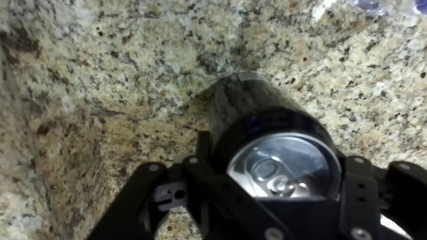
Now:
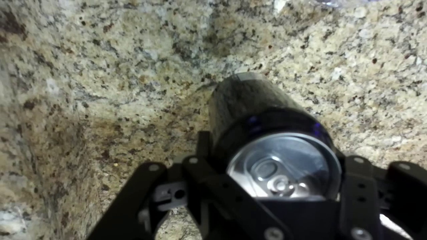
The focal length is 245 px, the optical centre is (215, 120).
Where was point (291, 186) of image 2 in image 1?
moved
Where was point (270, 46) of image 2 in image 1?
[305, 59]
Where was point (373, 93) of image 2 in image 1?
[418, 110]
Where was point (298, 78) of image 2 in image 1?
[335, 93]
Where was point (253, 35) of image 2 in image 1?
[286, 46]
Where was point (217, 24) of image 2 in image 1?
[247, 35]
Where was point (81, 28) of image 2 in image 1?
[99, 39]
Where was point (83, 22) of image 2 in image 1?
[100, 33]
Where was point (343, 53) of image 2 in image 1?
[388, 66]
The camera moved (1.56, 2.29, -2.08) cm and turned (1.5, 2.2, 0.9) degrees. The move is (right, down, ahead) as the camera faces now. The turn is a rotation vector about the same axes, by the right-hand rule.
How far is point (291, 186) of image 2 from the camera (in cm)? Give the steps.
Match in image 1: it moved, so can't triangulate
Depth by eye ≈ 11.9 cm
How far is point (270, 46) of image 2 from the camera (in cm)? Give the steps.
Match in image 1: (305, 59)
Lens distortion: small
Corrected for the turn = (305, 59) rotated by (-1.5, -2.2, -0.9) degrees = (293, 65)
Disparity in x = 293 - 270 = 23 px
Pixels from centre = 293 - 215 = 78 px
Depth = (focal length · move right - pixels from centre · move ahead) / disparity = (245 · 1.56 - 78 · (-2.08)) / 23 = (382.2 - (-162.24)) / 23 = 544.44 / 23 = 23.7 cm
